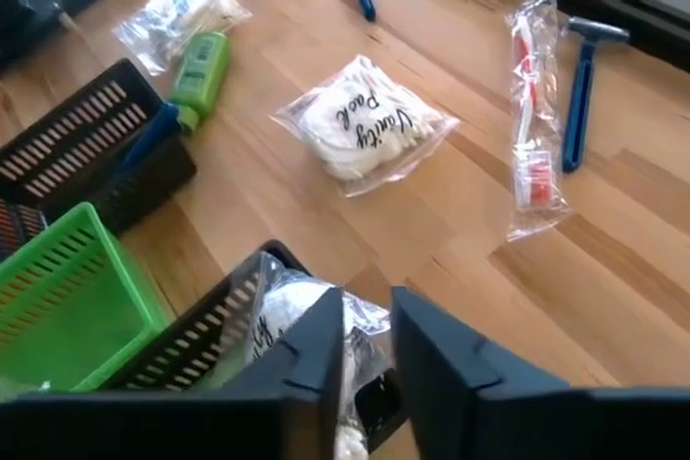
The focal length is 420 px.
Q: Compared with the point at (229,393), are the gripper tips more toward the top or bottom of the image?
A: top
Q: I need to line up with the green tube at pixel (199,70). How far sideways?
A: left by 4.9 inches
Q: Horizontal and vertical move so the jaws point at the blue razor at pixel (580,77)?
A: right by 6.0 inches / up by 2.2 inches
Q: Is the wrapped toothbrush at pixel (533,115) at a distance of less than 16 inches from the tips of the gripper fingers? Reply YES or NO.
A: YES
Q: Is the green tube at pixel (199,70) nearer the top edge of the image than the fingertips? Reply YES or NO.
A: YES
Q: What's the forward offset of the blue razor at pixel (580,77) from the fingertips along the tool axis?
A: around 7.7 inches
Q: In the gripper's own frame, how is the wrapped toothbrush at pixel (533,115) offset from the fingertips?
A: right by 4.6 inches / up by 1.2 inches / forward by 7.0 inches
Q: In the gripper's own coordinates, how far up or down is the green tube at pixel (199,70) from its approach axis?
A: up by 2.3 inches
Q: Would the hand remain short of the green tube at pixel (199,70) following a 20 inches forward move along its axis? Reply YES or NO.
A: NO
